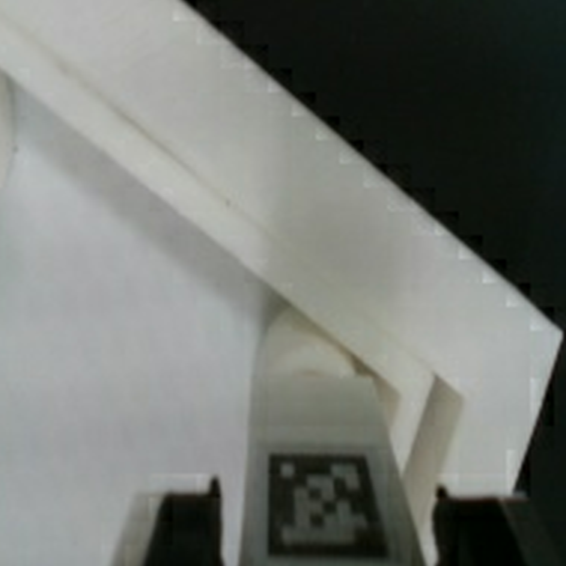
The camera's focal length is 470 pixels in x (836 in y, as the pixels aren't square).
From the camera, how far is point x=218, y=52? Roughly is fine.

It's 11 cm away.

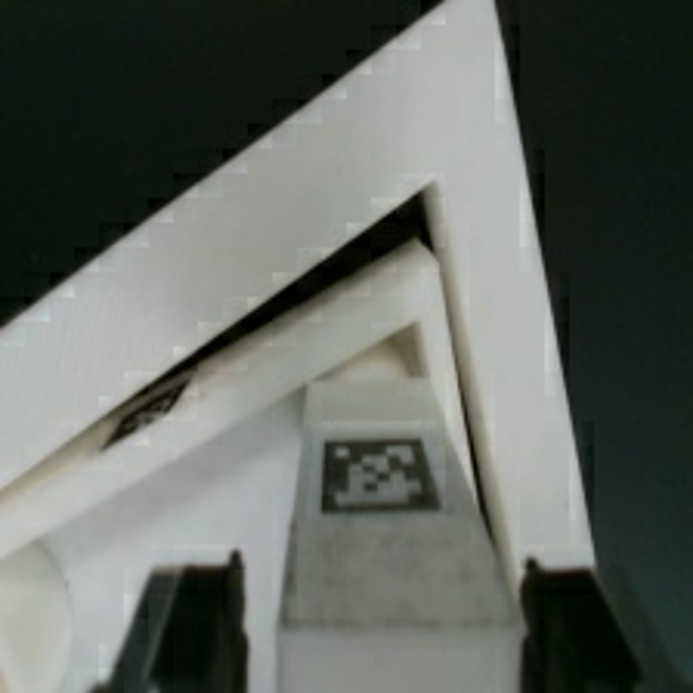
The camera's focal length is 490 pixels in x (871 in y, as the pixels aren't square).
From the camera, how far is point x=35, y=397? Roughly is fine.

It's 12 cm away.

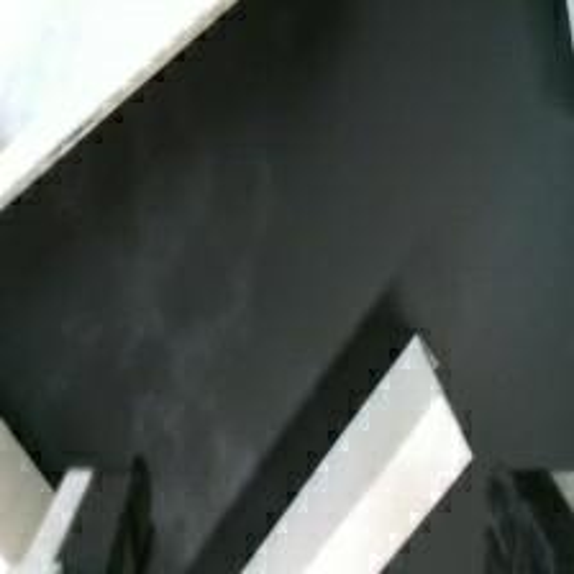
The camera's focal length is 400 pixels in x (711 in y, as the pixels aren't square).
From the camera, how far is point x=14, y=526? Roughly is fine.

It's 16 cm away.

